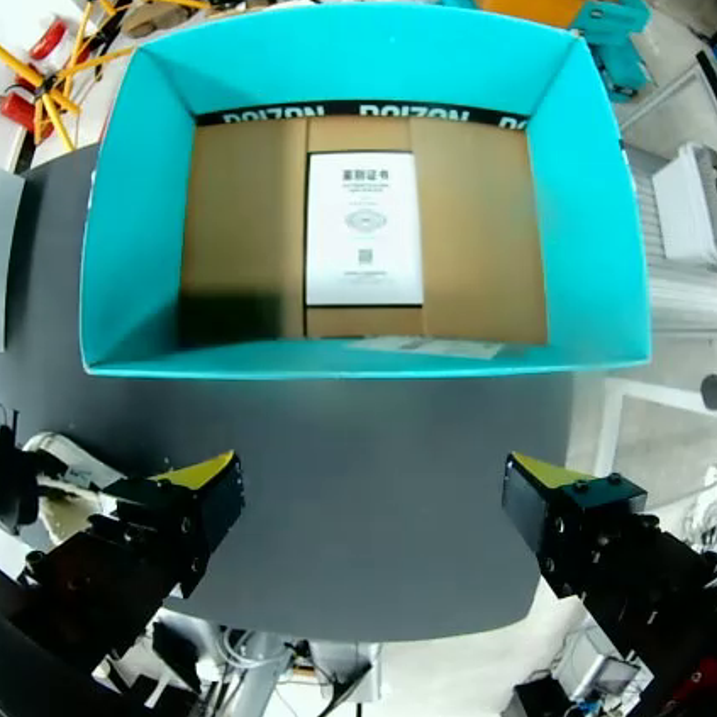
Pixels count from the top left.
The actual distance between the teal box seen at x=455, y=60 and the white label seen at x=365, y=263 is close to 8.7 inches.
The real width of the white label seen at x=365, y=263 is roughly 4.4 inches.
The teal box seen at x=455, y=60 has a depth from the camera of 9.8 inches.
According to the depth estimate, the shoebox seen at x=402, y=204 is 13.6 inches from the camera.
